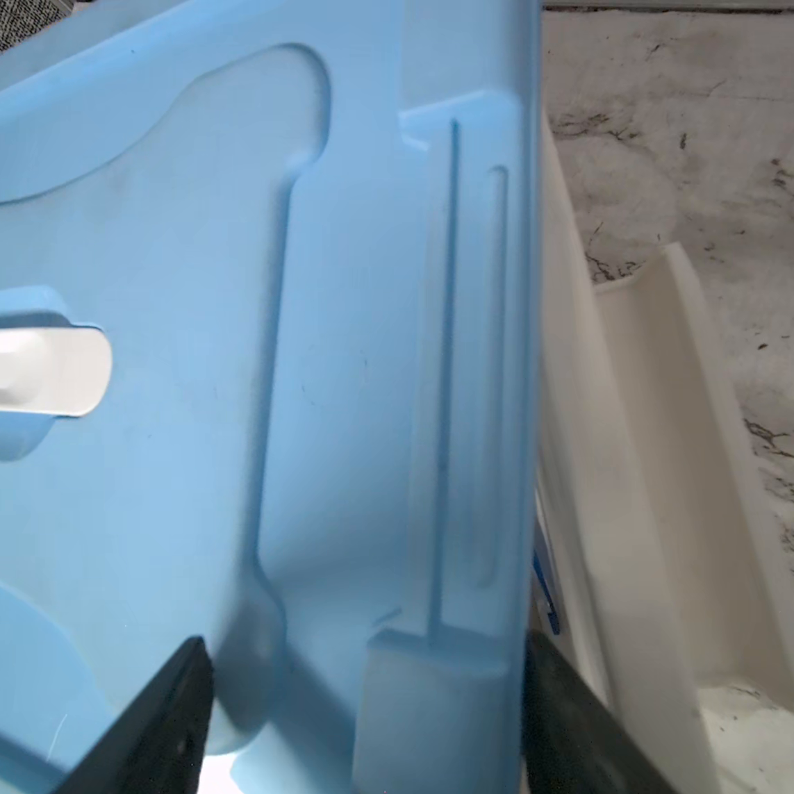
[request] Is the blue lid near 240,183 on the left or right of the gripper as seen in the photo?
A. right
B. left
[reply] B. left
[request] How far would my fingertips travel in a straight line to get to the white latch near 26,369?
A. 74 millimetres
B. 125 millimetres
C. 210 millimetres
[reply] B. 125 millimetres
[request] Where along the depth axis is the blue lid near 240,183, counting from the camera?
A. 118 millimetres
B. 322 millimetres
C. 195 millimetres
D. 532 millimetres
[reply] A. 118 millimetres
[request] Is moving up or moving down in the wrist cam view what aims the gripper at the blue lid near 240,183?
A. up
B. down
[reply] A. up
